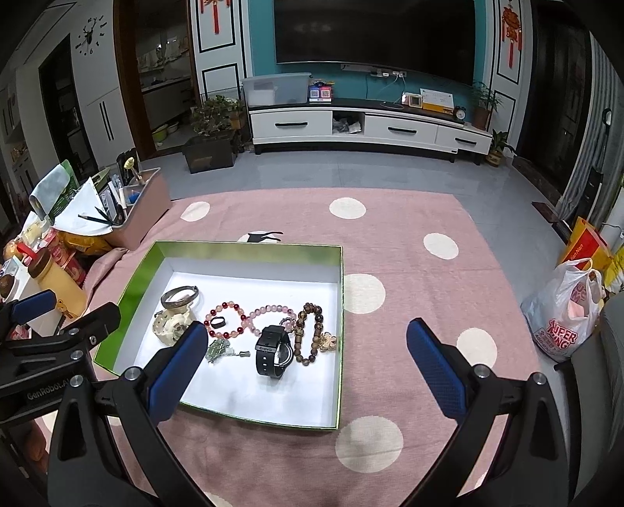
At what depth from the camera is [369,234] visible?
0.413 meters

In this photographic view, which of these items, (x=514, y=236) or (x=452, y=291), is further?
(x=514, y=236)

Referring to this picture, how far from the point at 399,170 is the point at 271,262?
153.5cm

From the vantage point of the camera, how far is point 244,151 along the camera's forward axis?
1.838 meters

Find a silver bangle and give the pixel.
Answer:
[180, 295]

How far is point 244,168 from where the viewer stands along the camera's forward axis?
1606 millimetres

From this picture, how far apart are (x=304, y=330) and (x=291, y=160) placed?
5.158 ft

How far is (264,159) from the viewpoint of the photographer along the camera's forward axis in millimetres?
1690

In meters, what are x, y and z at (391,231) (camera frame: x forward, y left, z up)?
(0.418, -0.150, 0.040)

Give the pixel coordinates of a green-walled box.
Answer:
[337, 312]

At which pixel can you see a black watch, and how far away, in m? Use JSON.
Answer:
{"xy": [273, 345], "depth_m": 0.210}

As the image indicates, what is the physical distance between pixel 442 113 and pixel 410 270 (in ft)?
6.460

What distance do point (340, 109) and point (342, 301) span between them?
65.16 inches

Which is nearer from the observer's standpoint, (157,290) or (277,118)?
(157,290)

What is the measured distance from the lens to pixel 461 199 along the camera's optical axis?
1.314 metres

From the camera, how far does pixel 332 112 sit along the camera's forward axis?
1.500 m

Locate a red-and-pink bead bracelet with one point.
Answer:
(227, 319)

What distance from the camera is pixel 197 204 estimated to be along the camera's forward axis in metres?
0.498

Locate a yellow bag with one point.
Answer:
(585, 242)

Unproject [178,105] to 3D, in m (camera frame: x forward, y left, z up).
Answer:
(2.653, 1.916, 2.172)

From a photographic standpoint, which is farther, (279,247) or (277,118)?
(277,118)

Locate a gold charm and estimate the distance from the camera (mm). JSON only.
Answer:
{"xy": [326, 343], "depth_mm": 262}

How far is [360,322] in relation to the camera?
11.62 inches
